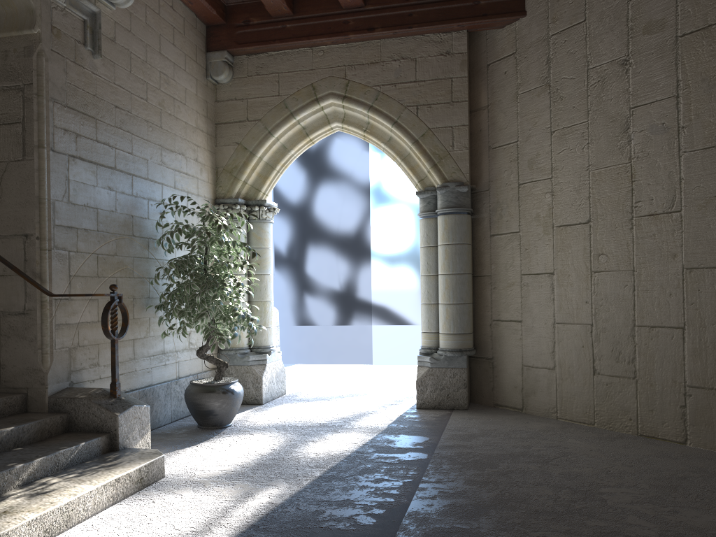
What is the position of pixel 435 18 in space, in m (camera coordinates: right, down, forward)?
(0.59, -2.12, 4.71)

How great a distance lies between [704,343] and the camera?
11.4 ft

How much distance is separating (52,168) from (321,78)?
243 cm

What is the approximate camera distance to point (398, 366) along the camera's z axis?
25.7ft

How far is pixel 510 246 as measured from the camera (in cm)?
473

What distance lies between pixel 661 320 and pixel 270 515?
101 inches

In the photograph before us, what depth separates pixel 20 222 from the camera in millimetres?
3318

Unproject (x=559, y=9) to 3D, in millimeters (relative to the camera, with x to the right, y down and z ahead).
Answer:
(1401, -1999, 4301)

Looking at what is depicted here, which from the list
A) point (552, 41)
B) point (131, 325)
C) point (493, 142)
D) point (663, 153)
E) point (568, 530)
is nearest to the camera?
point (568, 530)

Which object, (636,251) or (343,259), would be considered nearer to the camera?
(636,251)

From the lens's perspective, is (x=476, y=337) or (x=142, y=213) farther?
(x=476, y=337)

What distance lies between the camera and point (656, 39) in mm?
3704

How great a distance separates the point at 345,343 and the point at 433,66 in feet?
23.1

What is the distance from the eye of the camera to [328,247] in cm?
699

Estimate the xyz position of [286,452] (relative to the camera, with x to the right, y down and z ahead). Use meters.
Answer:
(-0.41, 0.89, 3.58)

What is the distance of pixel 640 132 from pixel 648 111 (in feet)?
0.42

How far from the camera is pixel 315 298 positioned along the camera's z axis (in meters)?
7.03

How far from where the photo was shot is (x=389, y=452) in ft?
11.6

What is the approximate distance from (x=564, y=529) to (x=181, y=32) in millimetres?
4324

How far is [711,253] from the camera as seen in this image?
11.3 feet

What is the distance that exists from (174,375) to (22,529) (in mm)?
2390

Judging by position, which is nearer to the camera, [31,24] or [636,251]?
[31,24]

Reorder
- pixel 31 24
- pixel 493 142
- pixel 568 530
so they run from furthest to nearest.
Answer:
pixel 493 142 > pixel 31 24 > pixel 568 530
